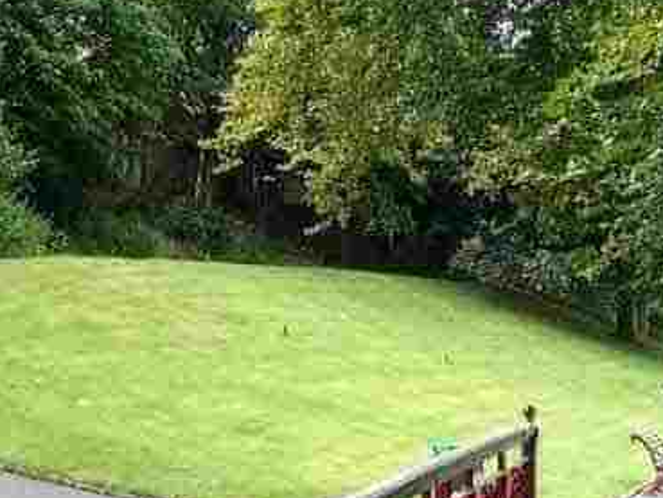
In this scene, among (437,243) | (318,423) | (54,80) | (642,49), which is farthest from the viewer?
(437,243)

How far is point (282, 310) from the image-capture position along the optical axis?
22.6 meters

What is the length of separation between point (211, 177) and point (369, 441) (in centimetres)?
2050

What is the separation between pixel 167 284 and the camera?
73.7 ft

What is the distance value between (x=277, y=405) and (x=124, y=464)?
414 centimetres

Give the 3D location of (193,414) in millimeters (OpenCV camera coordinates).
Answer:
(-1699, 2022, 15536)

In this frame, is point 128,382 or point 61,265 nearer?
point 128,382

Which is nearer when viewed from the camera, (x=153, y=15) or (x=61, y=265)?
(x=61, y=265)

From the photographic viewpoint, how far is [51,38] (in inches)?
1101

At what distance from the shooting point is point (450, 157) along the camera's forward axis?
90.5 ft

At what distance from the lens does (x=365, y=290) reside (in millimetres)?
26759

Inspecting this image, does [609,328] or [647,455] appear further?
[609,328]

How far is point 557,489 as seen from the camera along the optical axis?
1381 centimetres

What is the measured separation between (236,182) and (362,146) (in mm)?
23392

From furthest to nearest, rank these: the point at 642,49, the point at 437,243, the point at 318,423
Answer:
the point at 437,243 > the point at 318,423 > the point at 642,49

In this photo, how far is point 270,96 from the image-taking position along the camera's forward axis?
14.3 meters

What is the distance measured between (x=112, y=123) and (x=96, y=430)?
17308 mm

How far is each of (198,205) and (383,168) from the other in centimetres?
610

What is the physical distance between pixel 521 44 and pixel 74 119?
2037cm

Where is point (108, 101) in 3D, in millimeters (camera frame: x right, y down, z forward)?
(-5279, -3476, 30001)

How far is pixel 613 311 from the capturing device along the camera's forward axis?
107 feet

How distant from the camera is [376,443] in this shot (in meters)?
15.6

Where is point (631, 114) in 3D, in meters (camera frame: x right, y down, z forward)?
(1.87, -0.84, 8.07)
